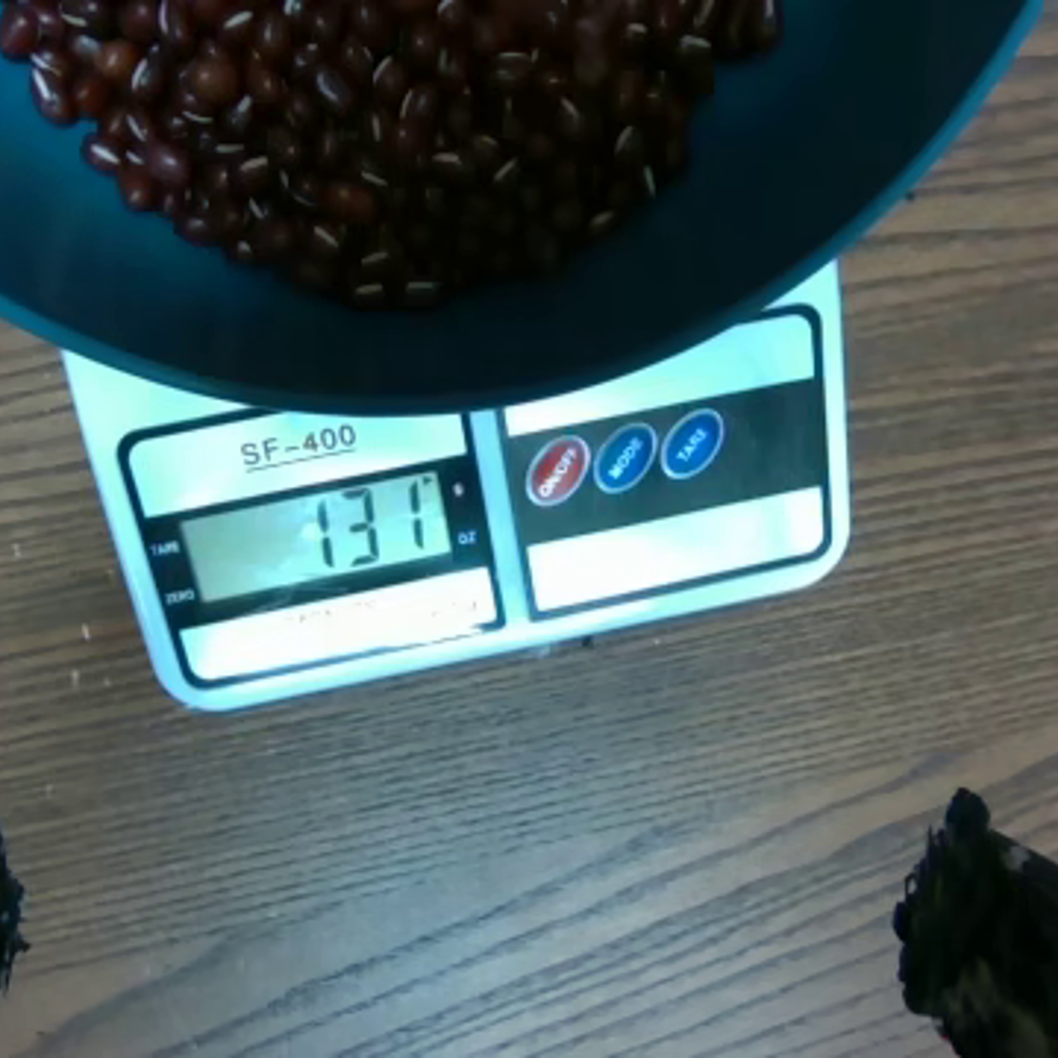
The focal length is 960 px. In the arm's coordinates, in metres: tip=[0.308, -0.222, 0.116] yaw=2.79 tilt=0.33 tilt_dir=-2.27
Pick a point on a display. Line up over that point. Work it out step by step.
Display: at (321, 536)
Going straight down, the gripper lands at: (419, 614)
Offset right in the picture ≈ -0.020 m
Offset up in the picture ≈ 0.017 m
Picture right, in the arm's axes = (cos(yaw), sin(yaw)) = (cos(2.79), sin(2.79)) = (-0.939, 0.344)
Picture up, in the arm's axes = (-sin(yaw), cos(yaw)) = (-0.344, -0.939)
Move = offset right · picture right + offset up · picture up = -0.020 · (-0.939, 0.344) + 0.017 · (-0.344, -0.939) = (0.013, -0.023) m
Goal = tip + move = (0.308, -0.222) + (0.013, -0.023) = (0.321, -0.245) m
Distance to move = √(0.013² + (-0.023)²) = 0.026 m
Lined up to begin with (within 0.02 m)? 0.026 ≥ 0.02, so no
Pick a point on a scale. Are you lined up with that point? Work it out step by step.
Scale: at (671, 559)
Going straight down, the gripper lands at: (419, 614)
Offset right in the picture ≈ 0.053 m
Offset up in the picture ≈ 0.011 m
Picture right, in the arm's axes = (cos(yaw), sin(yaw)) = (cos(2.79), sin(2.79)) = (-0.939, 0.344)
Picture up, in the arm's axes = (-sin(yaw), cos(yaw)) = (-0.344, -0.939)
Move = offset right · picture right + offset up · picture up = 0.053 · (-0.939, 0.344) + 0.011 · (-0.344, -0.939) = (-0.054, 0.008) m
Goal = tip + move = (0.308, -0.222) + (-0.054, 0.008) = (0.254, -0.214) m
Distance to move = √((-0.054)² + 0.008²) = 0.055 m
Lined up (within 0.02 m)? 0.055 ≥ 0.02, so no
